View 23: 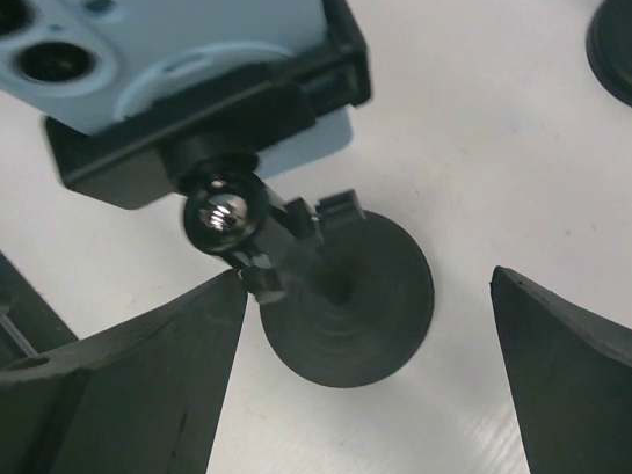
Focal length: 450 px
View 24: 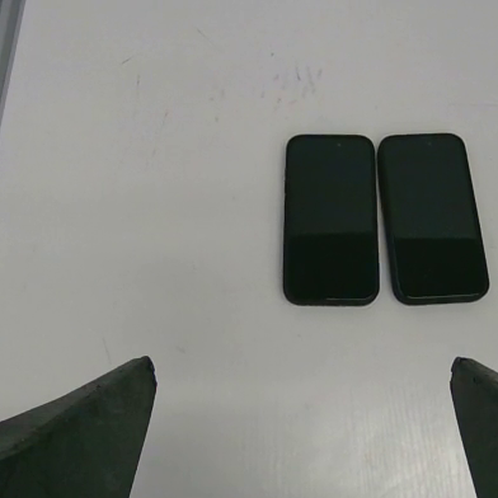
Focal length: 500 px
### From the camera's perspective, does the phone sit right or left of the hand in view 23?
Left.

